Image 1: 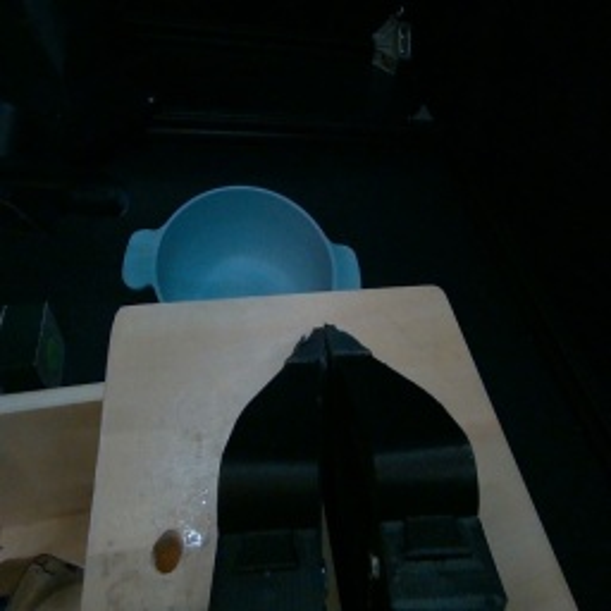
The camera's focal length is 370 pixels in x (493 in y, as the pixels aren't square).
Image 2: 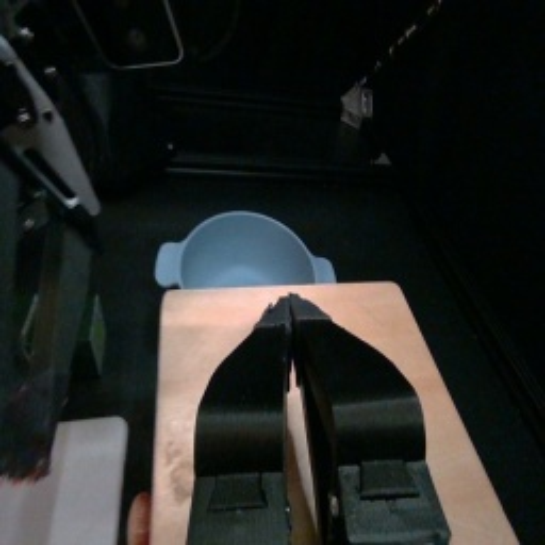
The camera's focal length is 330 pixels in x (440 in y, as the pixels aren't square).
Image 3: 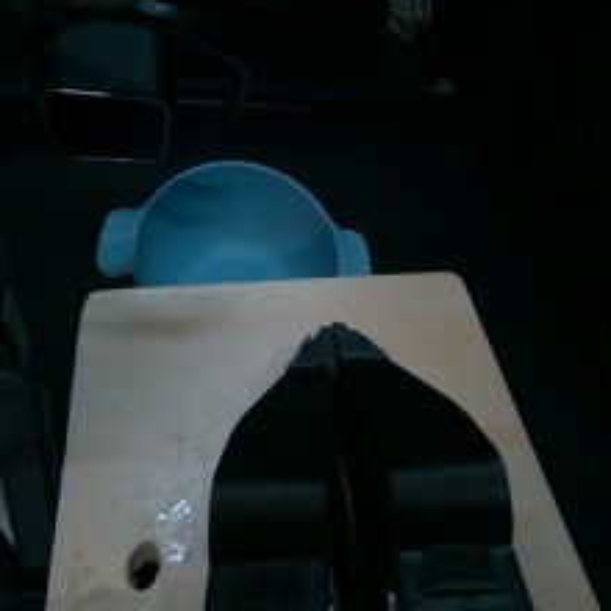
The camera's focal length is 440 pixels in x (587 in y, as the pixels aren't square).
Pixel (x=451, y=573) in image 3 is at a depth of 2.8 inches.
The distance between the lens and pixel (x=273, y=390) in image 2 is 3.1 inches.
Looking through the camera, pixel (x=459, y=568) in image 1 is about 2.6 inches away.
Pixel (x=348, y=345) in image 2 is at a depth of 3.8 inches.
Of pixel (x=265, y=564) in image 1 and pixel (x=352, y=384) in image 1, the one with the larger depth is pixel (x=352, y=384) in image 1.
